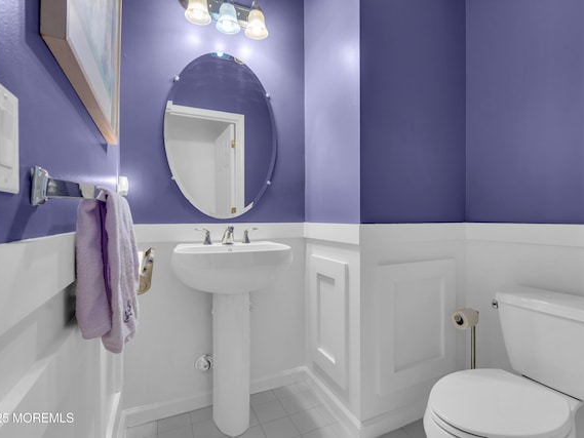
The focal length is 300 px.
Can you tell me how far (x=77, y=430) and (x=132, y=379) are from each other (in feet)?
3.26

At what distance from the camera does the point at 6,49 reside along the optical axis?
352 millimetres

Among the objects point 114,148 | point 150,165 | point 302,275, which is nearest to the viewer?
point 114,148

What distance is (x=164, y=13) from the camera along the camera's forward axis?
1585 mm

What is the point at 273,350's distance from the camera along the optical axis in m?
1.81

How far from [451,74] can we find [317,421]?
6.60 feet

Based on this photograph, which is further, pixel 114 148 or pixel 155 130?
pixel 155 130

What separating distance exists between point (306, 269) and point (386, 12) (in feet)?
4.75

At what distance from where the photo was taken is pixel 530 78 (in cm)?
140

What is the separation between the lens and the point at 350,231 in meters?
1.43

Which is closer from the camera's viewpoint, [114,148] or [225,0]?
[114,148]

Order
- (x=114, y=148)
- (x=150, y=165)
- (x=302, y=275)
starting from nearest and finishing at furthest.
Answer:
(x=114, y=148), (x=150, y=165), (x=302, y=275)

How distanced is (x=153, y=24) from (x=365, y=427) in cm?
226

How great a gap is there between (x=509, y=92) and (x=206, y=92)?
62.8 inches

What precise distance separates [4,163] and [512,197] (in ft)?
5.97

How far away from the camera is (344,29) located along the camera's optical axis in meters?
1.51

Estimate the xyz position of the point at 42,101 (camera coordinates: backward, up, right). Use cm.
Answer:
(-48, 18, -39)

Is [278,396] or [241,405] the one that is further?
[278,396]

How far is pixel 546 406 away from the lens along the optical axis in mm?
942

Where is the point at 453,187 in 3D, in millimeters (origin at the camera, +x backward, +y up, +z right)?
(-1655, 179, 910)

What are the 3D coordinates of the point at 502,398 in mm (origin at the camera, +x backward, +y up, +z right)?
(-1001, -617, 722)

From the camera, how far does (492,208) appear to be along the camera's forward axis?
5.11 feet

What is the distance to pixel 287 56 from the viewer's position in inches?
73.8
